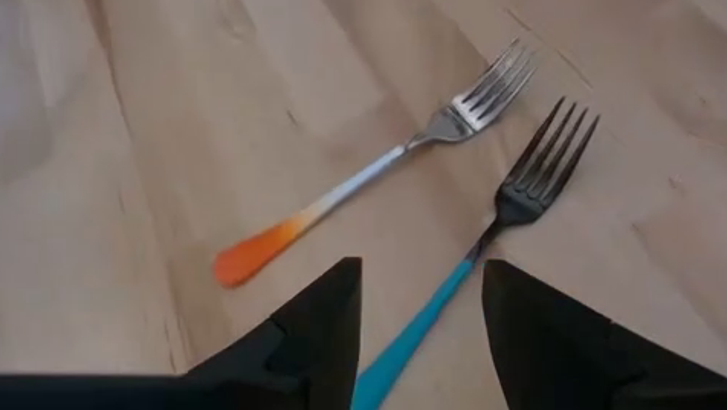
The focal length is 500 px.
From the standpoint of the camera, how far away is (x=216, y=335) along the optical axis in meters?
0.22

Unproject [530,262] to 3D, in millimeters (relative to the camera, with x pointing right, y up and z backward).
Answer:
(67, -23, -196)

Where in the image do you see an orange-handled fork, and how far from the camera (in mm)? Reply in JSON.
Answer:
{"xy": [341, 195], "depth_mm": 227}

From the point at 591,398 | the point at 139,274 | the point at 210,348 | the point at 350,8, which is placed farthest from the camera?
the point at 350,8

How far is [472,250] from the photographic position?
20.2 centimetres

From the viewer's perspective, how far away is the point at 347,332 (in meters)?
0.08

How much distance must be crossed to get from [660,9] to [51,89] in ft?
1.14

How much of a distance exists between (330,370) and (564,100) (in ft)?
0.62

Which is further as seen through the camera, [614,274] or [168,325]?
[168,325]

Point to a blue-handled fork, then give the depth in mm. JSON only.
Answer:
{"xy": [432, 311], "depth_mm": 196}

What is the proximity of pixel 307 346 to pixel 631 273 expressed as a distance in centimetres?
16.1

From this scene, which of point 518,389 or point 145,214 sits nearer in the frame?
point 518,389

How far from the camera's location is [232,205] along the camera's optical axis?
0.24 meters

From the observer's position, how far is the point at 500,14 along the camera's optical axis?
0.807ft

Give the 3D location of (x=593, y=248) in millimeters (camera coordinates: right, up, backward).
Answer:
(91, -17, -191)

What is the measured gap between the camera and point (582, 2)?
0.23 m

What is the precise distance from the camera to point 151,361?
0.735 feet

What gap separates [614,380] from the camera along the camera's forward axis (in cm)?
5.8

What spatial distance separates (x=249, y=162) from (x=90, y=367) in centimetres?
11.9
